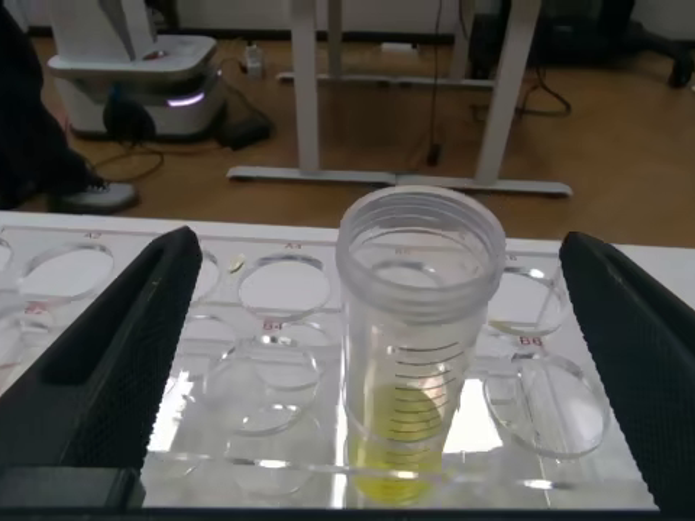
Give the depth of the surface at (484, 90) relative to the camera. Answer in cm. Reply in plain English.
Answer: From where the picture was taken, the surface at (484, 90) is about 230.7 cm away.
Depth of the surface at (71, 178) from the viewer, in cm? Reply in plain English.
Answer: In this image, the depth of the surface at (71, 178) is roughly 143.5 cm.
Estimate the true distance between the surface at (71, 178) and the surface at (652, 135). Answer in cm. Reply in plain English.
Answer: In the real scene, the surface at (71, 178) and the surface at (652, 135) are separated by 221.3 cm, point to point.
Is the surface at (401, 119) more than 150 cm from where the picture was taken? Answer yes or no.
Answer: yes
